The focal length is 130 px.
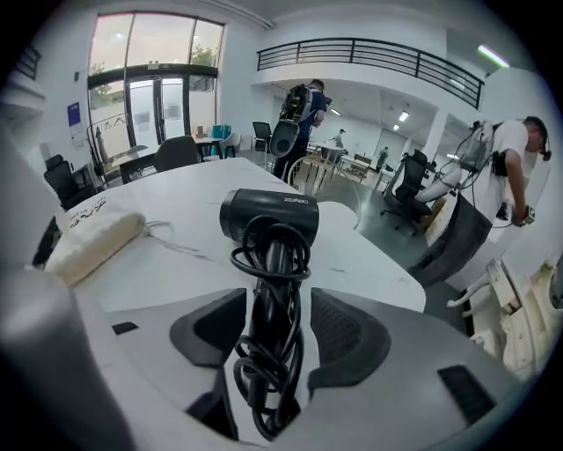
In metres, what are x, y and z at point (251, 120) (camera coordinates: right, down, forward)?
(-1.039, -3.806, 4.184)

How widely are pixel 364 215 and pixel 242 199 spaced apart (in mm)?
2162

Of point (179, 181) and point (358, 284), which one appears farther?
point (179, 181)

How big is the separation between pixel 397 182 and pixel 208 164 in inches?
118.22

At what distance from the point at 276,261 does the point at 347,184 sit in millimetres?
3228

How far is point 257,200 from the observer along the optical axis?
17.1 centimetres

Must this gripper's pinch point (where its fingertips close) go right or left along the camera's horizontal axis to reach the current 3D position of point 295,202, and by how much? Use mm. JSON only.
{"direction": "right", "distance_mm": 28}

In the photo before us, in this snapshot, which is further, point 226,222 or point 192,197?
point 192,197

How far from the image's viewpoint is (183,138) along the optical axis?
898 millimetres

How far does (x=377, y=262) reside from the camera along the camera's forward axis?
196 millimetres

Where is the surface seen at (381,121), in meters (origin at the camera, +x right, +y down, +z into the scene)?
(4.140, -4.085, 3.828)

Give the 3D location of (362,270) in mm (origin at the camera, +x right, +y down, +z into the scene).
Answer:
(131, 75, 183)

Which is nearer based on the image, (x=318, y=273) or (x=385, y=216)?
(x=318, y=273)

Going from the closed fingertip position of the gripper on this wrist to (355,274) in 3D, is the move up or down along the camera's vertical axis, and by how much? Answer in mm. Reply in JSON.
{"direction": "down", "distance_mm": 25}

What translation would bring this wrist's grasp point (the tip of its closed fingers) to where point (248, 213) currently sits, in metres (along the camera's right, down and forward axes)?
(-0.032, -0.065, 0.060)

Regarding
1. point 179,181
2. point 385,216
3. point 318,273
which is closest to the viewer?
point 318,273

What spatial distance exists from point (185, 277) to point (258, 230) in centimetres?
11.9

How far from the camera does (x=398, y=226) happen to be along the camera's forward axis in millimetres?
1641

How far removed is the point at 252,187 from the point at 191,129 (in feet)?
15.126

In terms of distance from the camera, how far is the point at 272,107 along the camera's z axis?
4.465 m

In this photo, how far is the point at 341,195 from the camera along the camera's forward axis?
2.287 meters

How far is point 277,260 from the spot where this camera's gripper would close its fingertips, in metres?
0.027

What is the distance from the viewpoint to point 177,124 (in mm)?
2703

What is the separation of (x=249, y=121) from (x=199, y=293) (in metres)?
5.649

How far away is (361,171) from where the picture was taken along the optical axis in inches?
148.13

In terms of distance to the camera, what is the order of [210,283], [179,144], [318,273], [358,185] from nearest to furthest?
[210,283]
[318,273]
[179,144]
[358,185]

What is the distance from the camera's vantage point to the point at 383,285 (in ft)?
0.534
